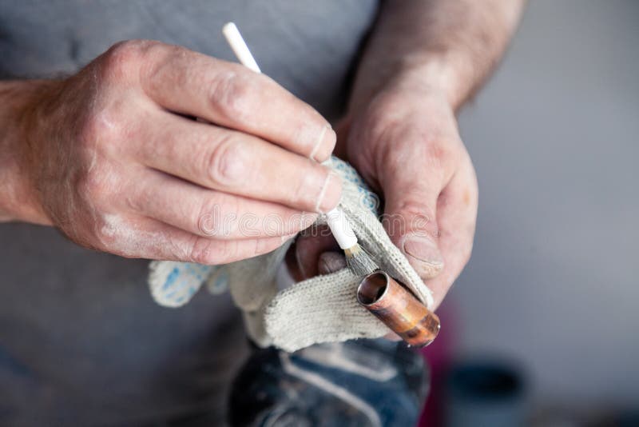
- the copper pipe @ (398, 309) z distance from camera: 41 centimetres
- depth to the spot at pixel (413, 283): 43 centimetres
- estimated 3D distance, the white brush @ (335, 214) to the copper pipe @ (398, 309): 5 centimetres
